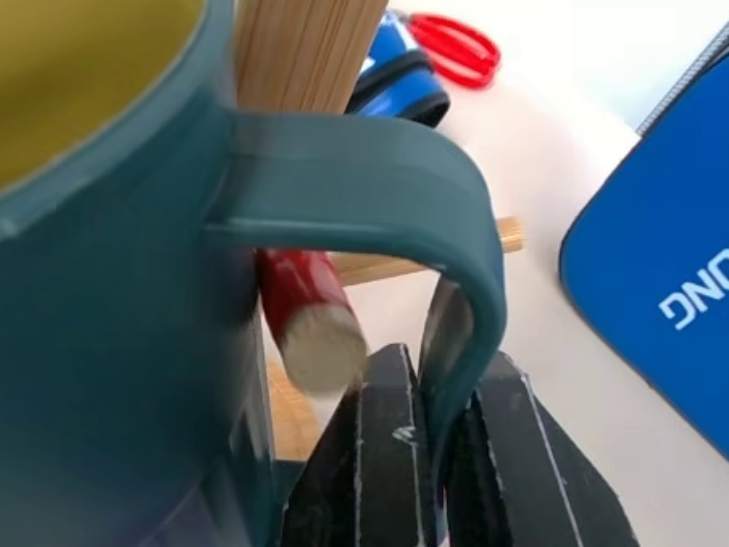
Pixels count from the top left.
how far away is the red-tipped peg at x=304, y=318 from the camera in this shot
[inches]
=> 3.0 inches
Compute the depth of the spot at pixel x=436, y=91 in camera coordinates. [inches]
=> 12.2 inches
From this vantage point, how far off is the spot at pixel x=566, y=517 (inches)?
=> 2.4 inches
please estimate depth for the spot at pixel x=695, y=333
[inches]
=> 11.6 inches
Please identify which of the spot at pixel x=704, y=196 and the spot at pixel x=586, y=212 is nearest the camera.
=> the spot at pixel x=704, y=196
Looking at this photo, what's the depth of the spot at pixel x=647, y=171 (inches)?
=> 11.5 inches
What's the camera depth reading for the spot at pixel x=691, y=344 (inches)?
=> 11.7 inches
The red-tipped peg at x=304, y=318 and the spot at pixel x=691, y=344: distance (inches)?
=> 10.8 inches
